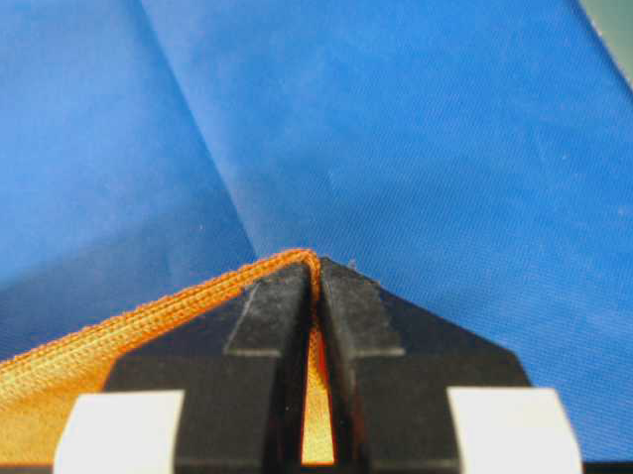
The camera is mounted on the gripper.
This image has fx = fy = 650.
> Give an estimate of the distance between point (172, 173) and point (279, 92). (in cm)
5.2 cm
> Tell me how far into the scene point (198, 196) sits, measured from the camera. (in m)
0.240 m
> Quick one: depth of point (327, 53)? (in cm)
25.7 cm
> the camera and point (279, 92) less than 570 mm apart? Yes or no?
yes
